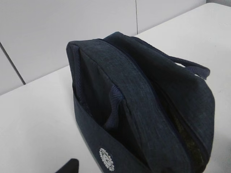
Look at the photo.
How far into the scene is the surface at (164, 17), counting from the camera, in cm?
67.8 centimetres.
Need depth of the surface at (86, 154) from the camera. I need it in cm.
34.2 centimetres.
Let me know the depth of the surface at (54, 127). I need it in cm.
38.9 centimetres.
Which is further into the scene, the surface at (194, 101) or the surface at (75, 72)?
The surface at (75, 72).
Compare the depth of the surface at (206, 126) and the surface at (49, 91); which is closer to the camera?
The surface at (206, 126).
What's the as-the-crow-flies distance from the surface at (206, 126) to the surface at (49, 91), in cm?
39.2 centimetres.
Give me the direct distance from the surface at (86, 154) to the surface at (75, 72). I need it in cm.
16.6 centimetres.
